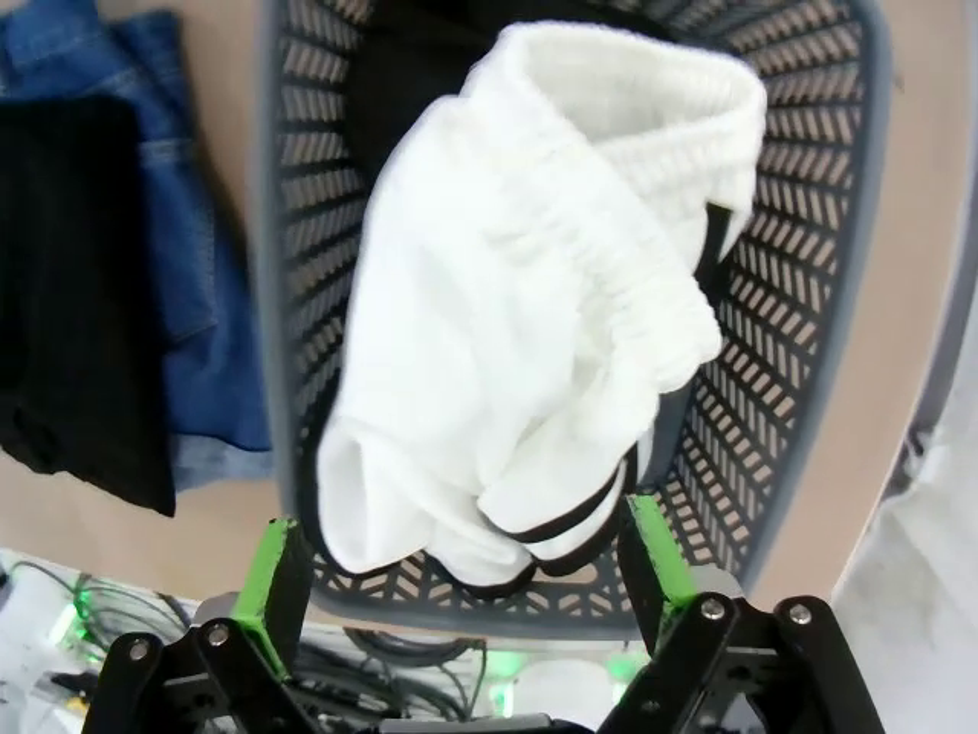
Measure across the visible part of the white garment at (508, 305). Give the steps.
Actual span ≈ 12.6 cm
Endpoints: (357, 273), (717, 351)
Apparent span = √((717 − 357)² + (351 − 273)²) = 368 px
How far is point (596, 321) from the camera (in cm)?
16.7
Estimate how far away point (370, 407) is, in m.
0.20
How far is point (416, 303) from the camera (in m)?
0.18
